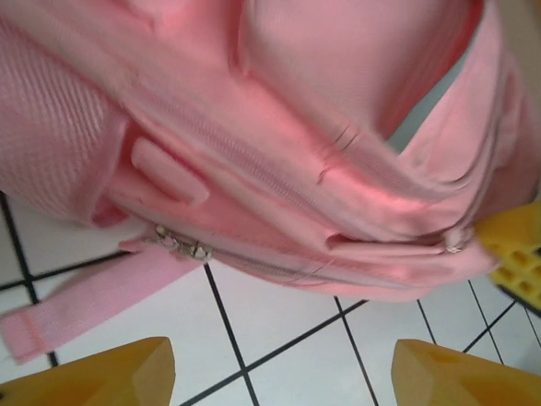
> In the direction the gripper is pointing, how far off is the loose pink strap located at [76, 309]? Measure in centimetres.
~8.9 cm
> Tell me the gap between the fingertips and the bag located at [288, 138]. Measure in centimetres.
~8.3 cm
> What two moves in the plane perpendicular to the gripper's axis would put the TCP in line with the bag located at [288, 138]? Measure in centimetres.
right 0.3 cm, then up 3.9 cm
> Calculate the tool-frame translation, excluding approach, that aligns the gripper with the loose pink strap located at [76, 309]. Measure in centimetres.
left 11.3 cm, then down 5.9 cm
